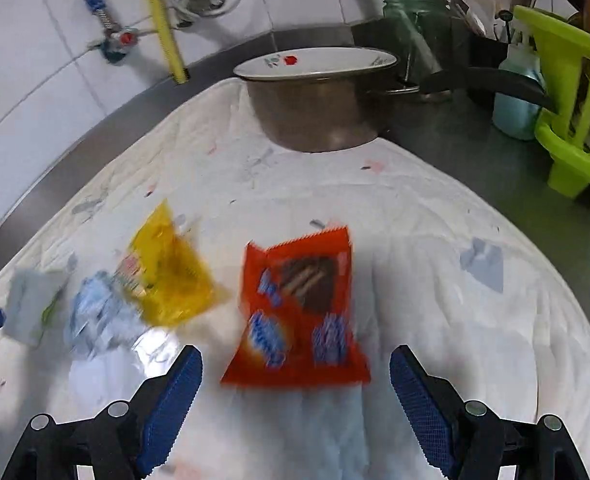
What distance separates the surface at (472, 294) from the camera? 17.2 centimetres
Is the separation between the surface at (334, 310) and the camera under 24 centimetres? yes
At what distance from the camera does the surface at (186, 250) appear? 23.1 centimetres
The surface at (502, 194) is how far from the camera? 23.5 centimetres
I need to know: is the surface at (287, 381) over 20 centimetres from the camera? no
